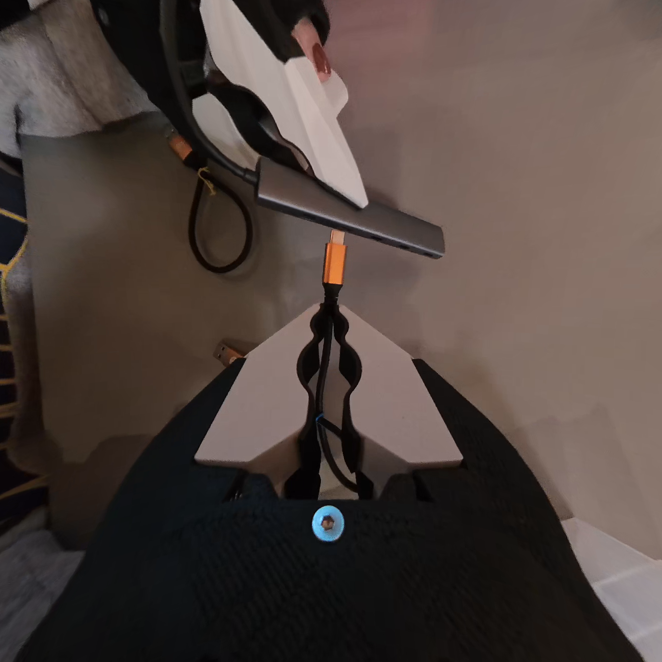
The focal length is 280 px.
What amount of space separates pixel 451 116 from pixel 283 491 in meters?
0.311

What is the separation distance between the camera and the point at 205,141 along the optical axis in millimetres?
123

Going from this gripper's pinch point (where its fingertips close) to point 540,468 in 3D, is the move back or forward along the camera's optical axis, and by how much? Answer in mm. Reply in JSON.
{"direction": "forward", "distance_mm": 44}

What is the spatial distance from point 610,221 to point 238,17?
0.889ft

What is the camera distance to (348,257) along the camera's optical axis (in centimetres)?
21.1

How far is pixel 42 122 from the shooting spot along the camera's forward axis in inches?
8.21

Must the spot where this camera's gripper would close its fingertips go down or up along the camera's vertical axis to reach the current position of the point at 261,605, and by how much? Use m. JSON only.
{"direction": "down", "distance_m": 0.054}

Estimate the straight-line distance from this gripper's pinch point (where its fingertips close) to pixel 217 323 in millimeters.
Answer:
101

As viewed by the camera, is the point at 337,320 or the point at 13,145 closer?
the point at 337,320

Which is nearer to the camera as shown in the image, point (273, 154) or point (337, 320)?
point (337, 320)

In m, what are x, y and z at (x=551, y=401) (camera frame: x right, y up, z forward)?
(0.160, -0.051, 0.201)

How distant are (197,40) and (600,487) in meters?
0.359

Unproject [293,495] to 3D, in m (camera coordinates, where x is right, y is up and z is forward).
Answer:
(-0.027, -0.117, 0.197)

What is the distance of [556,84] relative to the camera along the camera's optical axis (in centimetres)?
22.0

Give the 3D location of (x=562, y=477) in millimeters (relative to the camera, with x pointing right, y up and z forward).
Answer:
(164, -104, 197)

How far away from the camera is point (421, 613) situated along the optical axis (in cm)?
4.0

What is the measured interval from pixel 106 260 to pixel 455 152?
28.1cm

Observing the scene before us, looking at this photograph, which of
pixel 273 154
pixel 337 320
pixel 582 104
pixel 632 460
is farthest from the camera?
pixel 582 104

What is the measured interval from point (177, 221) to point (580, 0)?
0.369m

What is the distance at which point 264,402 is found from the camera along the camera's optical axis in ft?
0.261

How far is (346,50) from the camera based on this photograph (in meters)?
0.224

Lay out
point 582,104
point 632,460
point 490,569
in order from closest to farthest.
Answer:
point 490,569
point 632,460
point 582,104

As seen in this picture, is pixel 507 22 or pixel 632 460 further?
pixel 507 22

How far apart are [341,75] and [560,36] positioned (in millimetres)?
179

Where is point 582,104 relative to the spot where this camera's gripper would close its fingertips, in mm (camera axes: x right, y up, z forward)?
(198, 165, 65)

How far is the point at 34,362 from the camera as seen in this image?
0.213 meters

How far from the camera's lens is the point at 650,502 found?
0.195 meters
